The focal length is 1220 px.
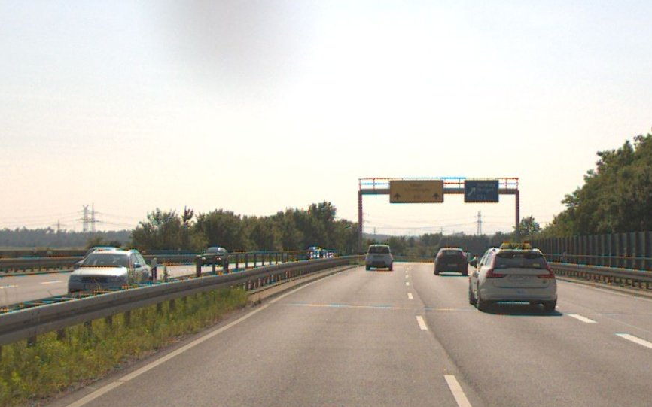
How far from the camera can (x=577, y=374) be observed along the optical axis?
14.7m

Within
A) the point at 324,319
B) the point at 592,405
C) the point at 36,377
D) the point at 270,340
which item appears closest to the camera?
the point at 592,405

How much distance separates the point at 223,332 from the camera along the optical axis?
837 inches

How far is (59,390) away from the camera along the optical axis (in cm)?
1253

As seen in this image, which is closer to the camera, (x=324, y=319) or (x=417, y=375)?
(x=417, y=375)

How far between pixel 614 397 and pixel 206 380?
4.48 metres

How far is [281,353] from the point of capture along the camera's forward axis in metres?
17.2

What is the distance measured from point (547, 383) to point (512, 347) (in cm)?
499

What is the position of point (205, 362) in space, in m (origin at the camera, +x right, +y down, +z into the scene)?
(-1.52, 1.95, 15.76)

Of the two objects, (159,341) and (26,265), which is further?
(26,265)

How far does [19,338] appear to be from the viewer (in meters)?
12.5

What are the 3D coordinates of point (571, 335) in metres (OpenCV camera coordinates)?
(4.35, 2.24, 21.32)

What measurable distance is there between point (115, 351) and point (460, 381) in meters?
4.69

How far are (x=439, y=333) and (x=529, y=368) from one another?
612 centimetres

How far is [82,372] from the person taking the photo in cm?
1396

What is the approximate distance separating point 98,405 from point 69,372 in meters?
2.01

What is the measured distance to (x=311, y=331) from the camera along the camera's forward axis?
70.5ft

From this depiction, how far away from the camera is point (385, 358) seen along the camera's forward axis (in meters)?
16.6

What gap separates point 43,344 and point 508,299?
49.9 feet

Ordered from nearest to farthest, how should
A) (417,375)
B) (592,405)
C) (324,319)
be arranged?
(592,405) < (417,375) < (324,319)

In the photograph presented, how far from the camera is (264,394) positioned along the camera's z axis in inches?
490

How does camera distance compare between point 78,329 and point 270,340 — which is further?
point 270,340

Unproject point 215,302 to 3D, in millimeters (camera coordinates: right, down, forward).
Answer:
(-2290, 1994, 25787)
